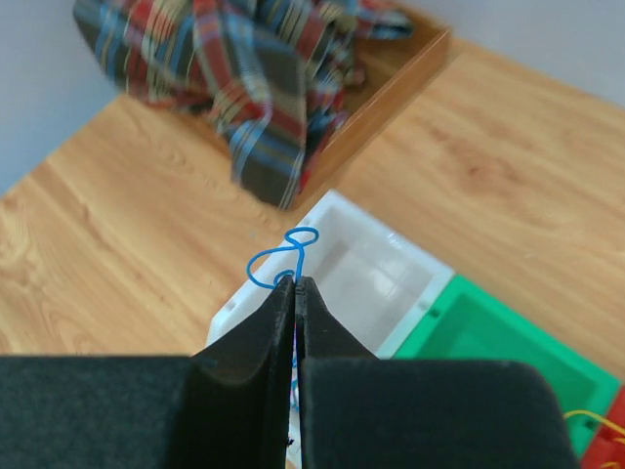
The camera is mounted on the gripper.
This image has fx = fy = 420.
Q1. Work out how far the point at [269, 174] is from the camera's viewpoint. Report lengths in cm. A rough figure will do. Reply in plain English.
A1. Looks like 36 cm.

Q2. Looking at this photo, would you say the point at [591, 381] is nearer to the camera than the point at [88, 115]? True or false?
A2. True.

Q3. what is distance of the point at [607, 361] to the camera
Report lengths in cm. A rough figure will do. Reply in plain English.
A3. It's roughly 34 cm from the lens.

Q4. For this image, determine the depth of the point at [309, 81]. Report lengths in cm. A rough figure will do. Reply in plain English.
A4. About 39 cm.

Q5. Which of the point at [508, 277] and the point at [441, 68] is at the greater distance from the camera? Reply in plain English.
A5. The more distant is the point at [441, 68].

